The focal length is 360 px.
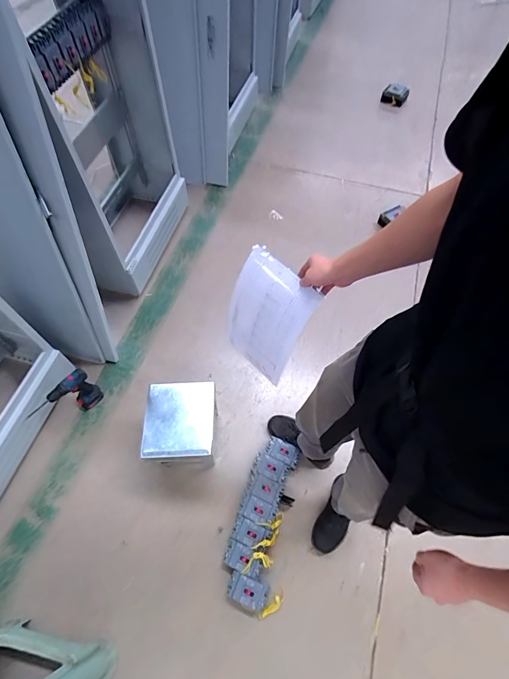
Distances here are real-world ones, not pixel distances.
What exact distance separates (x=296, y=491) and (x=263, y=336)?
0.76 meters

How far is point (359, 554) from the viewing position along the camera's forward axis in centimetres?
122.4

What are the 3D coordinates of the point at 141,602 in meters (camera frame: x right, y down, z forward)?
(-0.367, 0.850, 1.151)

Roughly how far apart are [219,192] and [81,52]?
0.99 m

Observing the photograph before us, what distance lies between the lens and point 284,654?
109.9 cm

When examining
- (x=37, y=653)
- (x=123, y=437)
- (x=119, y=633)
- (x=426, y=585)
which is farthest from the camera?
(x=123, y=437)

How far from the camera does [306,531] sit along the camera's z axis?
1.27 m

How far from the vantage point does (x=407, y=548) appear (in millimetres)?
1221

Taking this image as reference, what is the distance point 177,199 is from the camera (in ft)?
6.16

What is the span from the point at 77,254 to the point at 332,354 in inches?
45.86

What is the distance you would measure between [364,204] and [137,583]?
83.83 inches

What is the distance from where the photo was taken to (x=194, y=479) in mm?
1339

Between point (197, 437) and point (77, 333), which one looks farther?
point (77, 333)

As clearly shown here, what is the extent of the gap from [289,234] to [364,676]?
1959mm

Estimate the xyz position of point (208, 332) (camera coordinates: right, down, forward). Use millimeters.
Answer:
(-207, -32, 1618)

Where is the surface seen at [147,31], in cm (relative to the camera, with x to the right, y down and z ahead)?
(-42.1, -121.8, 140.4)

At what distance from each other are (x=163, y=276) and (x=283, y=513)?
3.927 feet

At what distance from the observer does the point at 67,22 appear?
1157mm

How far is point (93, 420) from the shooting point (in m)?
1.42

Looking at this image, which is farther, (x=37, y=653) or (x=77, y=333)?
(x=77, y=333)

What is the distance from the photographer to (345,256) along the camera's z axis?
23.95 inches

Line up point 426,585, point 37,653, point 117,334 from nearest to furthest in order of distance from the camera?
point 426,585, point 37,653, point 117,334

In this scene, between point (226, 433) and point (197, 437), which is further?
point (226, 433)
